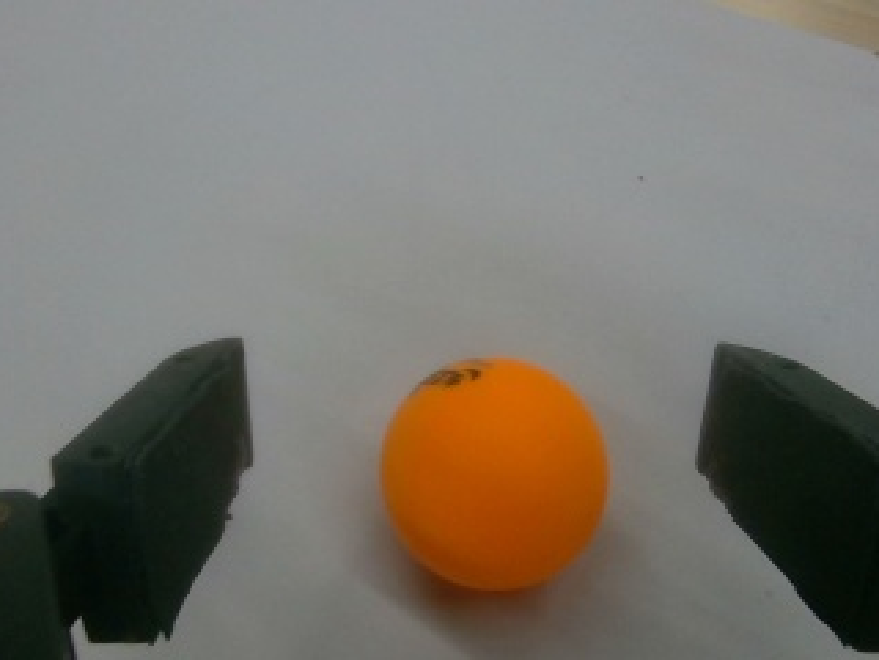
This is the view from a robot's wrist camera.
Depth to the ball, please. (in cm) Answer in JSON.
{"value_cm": 9.6}

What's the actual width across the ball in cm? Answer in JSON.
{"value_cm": 3.9}

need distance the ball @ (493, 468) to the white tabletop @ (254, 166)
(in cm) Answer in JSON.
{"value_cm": 13.4}

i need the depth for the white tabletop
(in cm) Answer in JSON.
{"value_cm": 18.8}

